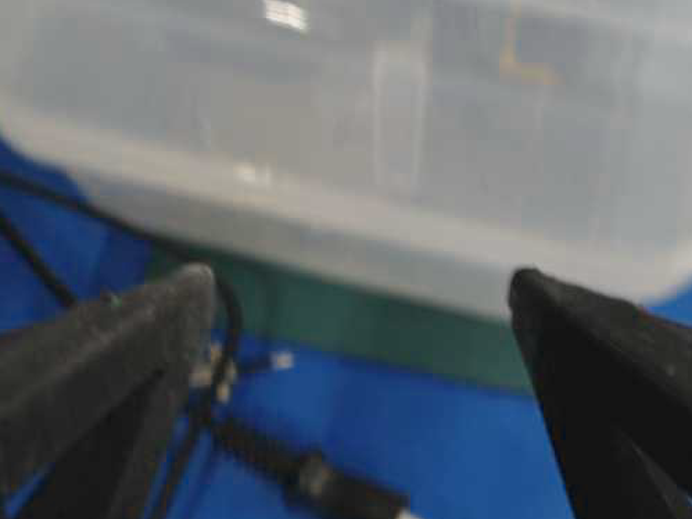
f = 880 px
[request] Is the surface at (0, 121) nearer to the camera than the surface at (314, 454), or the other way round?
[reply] surface at (0, 121)
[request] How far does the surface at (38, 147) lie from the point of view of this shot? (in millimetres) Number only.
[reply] 224
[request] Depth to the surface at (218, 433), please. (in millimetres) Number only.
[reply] 268
